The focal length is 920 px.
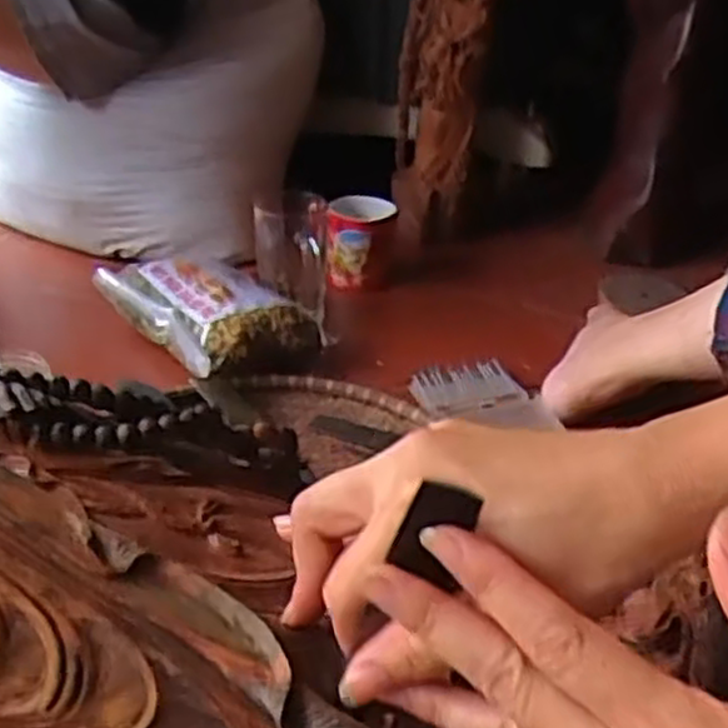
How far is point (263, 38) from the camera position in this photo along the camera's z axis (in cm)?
108.6

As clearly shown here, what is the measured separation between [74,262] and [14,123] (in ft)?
0.579

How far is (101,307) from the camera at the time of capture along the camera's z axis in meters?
0.990

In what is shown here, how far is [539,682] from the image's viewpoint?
251 millimetres

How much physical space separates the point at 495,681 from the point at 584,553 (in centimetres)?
4.4

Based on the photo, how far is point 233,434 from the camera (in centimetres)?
41.7

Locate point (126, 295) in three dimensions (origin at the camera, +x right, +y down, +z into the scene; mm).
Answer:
(-238, -68, 925)

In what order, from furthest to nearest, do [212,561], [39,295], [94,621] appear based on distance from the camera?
[39,295], [212,561], [94,621]

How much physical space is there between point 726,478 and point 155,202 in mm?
885

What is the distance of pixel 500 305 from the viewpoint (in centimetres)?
102.6

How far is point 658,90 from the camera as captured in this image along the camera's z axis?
1.036 meters

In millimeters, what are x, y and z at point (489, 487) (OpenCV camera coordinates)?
(37, 36, 270)

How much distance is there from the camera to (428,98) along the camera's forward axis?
107.4 centimetres

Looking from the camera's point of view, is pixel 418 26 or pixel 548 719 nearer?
pixel 548 719

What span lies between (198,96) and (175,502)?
2.657ft

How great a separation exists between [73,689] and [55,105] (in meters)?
0.865

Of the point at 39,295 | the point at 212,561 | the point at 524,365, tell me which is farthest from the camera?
the point at 39,295

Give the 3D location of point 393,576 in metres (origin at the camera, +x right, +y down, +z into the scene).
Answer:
(0.009, 0.062, 0.269)

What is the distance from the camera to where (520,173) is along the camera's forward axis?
1.193 meters

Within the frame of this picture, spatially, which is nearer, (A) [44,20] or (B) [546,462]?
(B) [546,462]

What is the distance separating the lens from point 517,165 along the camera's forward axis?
47.01 inches

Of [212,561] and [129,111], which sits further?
[129,111]

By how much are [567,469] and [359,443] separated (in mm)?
517
